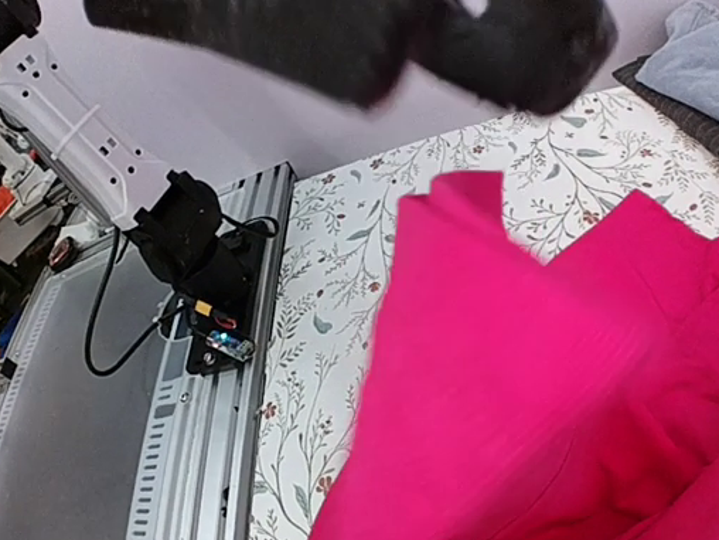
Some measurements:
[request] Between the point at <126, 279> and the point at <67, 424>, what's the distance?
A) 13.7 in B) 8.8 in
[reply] B
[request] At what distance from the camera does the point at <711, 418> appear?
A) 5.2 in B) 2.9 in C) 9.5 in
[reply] C
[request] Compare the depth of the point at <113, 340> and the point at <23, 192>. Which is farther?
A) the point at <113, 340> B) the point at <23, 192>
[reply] B
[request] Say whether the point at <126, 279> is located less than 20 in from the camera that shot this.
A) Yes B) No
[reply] B
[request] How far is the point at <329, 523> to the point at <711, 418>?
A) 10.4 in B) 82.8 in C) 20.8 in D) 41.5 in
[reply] A
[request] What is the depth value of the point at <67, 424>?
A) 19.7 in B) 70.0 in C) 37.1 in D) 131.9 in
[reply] A
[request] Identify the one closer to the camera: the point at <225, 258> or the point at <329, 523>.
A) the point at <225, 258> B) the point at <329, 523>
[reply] B
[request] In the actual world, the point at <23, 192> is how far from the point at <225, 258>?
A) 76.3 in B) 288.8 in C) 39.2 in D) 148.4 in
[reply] C
